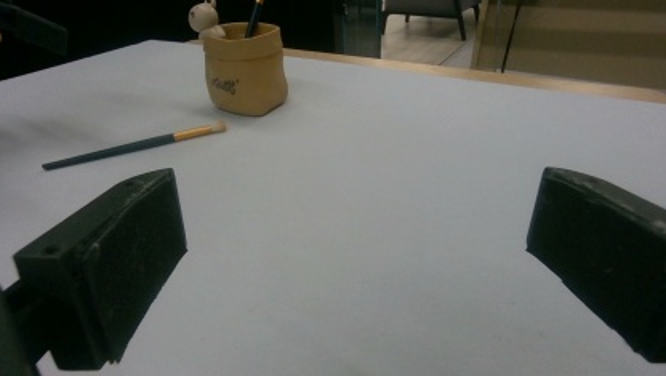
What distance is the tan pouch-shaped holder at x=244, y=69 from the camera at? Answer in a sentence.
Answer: From where the picture was taken, the tan pouch-shaped holder at x=244, y=69 is about 32.9 cm away.
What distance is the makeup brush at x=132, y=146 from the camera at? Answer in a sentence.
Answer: From where the picture was taken, the makeup brush at x=132, y=146 is about 31.2 cm away.
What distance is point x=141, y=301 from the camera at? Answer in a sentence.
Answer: From where the picture was taken, point x=141, y=301 is about 7.0 cm away.
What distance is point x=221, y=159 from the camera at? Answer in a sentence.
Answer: From where the picture was taken, point x=221, y=159 is about 29.5 cm away.
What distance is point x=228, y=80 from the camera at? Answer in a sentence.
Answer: From where the picture was taken, point x=228, y=80 is about 33.9 cm away.
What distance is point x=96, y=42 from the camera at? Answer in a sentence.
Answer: From where the picture was taken, point x=96, y=42 is about 116.9 cm away.
